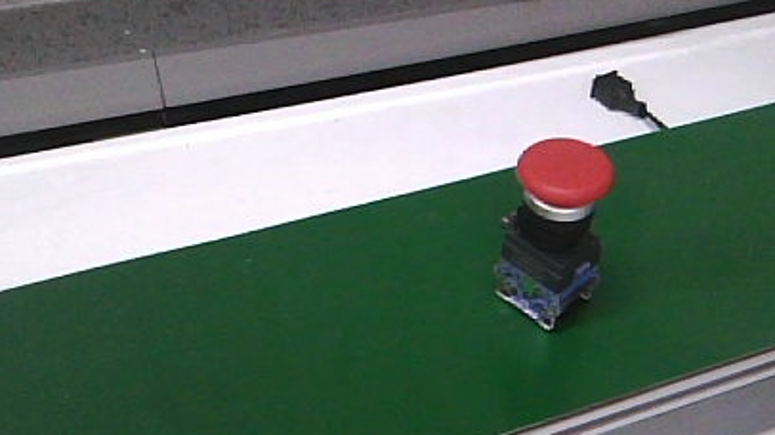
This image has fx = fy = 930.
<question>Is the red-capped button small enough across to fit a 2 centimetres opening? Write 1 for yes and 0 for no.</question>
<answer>0</answer>
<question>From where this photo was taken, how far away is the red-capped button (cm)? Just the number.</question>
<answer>34.7</answer>
